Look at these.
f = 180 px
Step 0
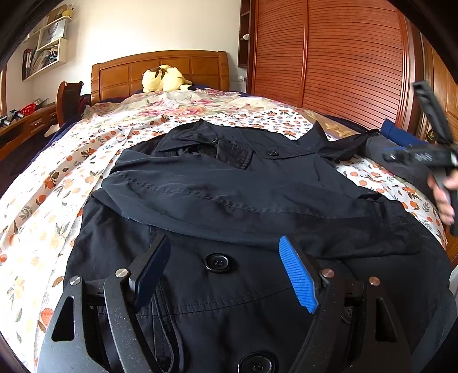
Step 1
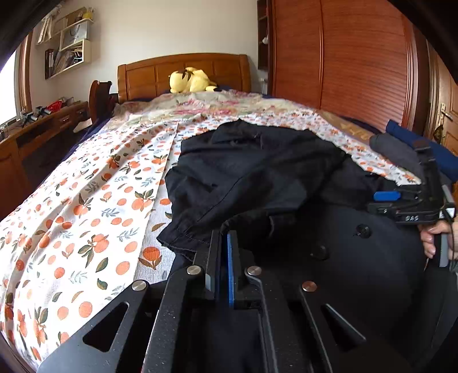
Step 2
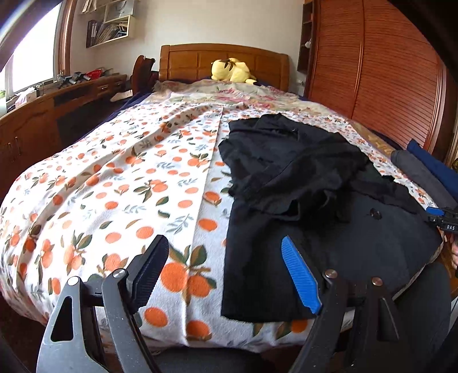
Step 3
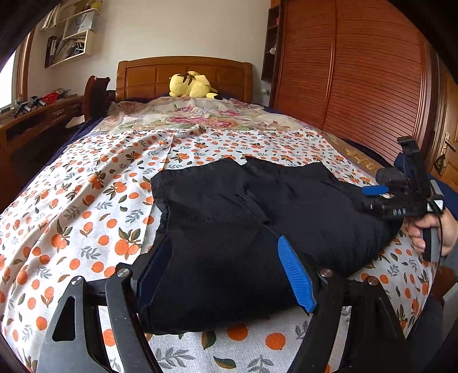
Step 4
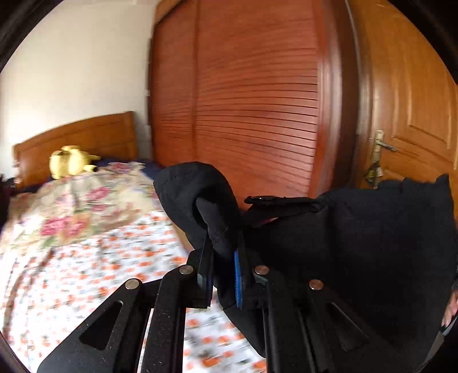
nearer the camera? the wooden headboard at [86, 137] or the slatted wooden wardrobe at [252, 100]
the slatted wooden wardrobe
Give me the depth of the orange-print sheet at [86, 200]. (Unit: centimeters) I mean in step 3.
around 26.3 cm
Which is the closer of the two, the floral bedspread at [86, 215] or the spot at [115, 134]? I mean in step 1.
the floral bedspread at [86, 215]
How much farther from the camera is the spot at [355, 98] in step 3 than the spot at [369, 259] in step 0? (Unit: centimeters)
57.0 cm
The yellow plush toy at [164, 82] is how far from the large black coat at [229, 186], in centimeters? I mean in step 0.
around 142.0 cm
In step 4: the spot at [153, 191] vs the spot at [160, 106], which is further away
the spot at [160, 106]
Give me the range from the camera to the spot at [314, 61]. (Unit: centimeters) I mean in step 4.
around 34.2 cm
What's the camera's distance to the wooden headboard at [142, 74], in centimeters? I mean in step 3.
around 126.4 cm
